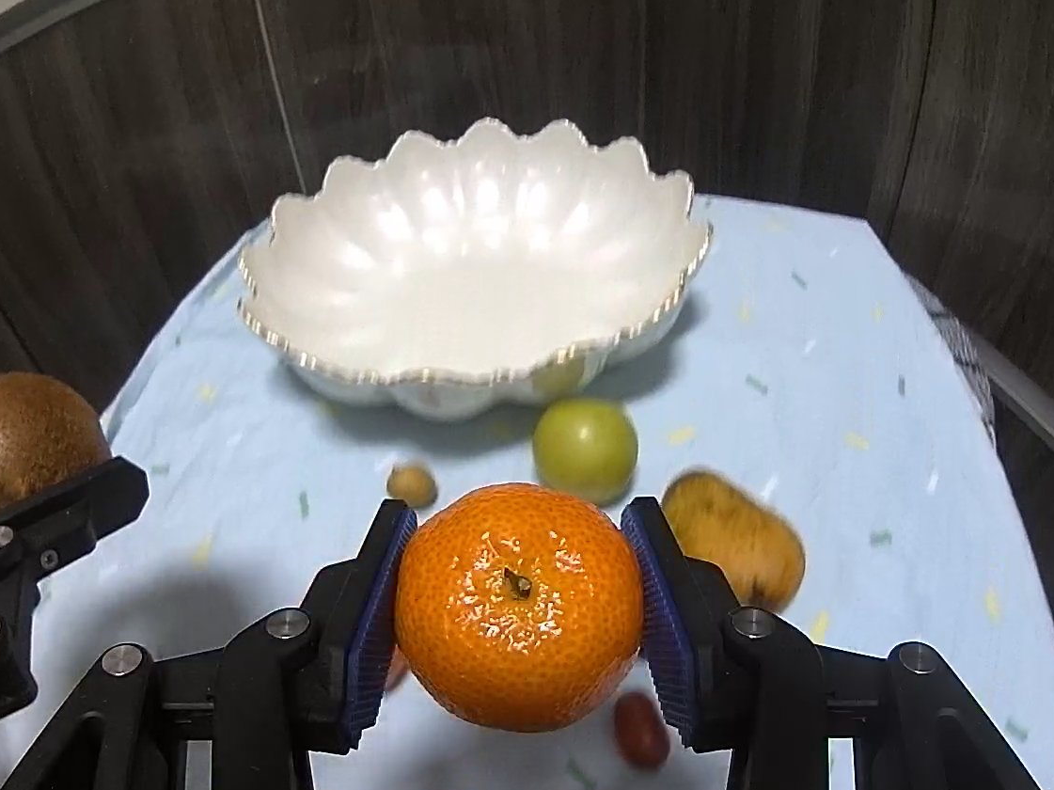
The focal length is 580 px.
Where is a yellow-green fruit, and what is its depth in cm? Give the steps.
Location: (584, 445)
Edge pixels: (534, 432), (635, 461)
Apparent size = sqrt((635 - 534)^2 + (461 - 432)^2) = 105 px
Real size: about 4.6 cm
Distance = focal length * real size / apparent size = 580 * 4.6 / 105 = 25.4 cm
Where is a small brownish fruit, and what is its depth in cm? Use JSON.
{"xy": [25, 433], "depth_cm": 10.1}
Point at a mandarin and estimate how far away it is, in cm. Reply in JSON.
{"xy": [521, 590], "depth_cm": 8.5}
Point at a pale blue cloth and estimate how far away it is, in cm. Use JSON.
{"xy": [803, 377], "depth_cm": 30.5}
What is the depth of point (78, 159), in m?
0.428
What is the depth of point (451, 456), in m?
0.291
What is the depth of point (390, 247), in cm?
41.9
